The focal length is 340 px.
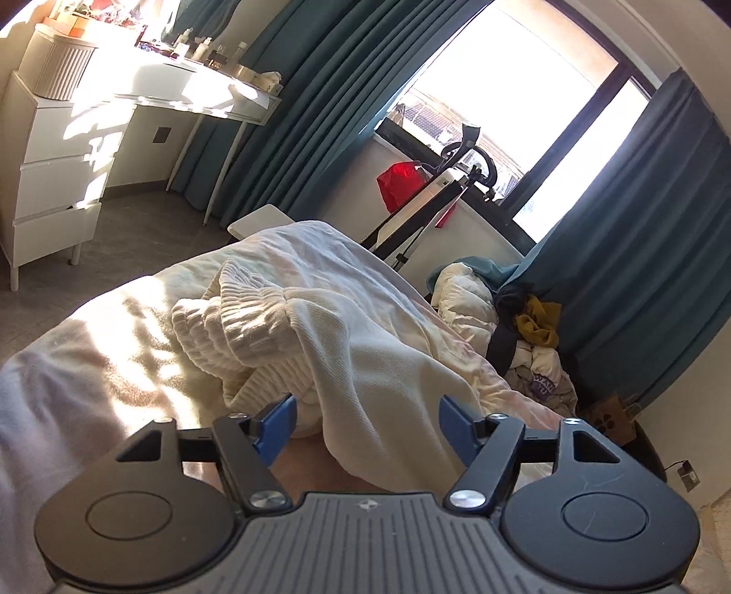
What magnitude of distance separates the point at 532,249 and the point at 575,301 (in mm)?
401

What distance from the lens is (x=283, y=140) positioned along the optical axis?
1583 mm

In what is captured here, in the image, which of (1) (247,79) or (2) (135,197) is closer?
(1) (247,79)

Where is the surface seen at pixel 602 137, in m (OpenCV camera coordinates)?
(1.372, -1.078, 1.449)

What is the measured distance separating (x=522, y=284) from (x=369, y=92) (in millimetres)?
1230

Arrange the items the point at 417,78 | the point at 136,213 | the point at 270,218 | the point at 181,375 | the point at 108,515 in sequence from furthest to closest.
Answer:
the point at 417,78 > the point at 136,213 > the point at 270,218 > the point at 181,375 > the point at 108,515

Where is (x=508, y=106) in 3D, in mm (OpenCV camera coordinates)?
(803, -1235, 1573)

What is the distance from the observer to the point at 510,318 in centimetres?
139.7

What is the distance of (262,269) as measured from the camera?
1.428ft

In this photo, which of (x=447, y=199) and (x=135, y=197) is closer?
(x=447, y=199)

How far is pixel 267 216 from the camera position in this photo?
3.849ft

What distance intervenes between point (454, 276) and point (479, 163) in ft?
1.622

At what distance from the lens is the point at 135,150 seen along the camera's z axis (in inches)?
48.88

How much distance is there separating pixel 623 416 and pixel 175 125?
9.560 feet

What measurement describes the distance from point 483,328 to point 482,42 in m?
1.698

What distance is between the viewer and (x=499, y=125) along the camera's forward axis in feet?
5.362

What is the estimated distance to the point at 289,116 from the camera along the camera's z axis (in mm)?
1517

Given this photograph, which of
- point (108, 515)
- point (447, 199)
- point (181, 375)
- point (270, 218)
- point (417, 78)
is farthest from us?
point (417, 78)

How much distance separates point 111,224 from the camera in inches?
46.69

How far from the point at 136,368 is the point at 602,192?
191.6cm

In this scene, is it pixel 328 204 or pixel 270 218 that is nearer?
pixel 270 218

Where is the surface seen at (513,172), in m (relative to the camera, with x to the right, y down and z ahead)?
(0.833, -0.856, 1.722)

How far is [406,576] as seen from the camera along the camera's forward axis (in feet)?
0.137
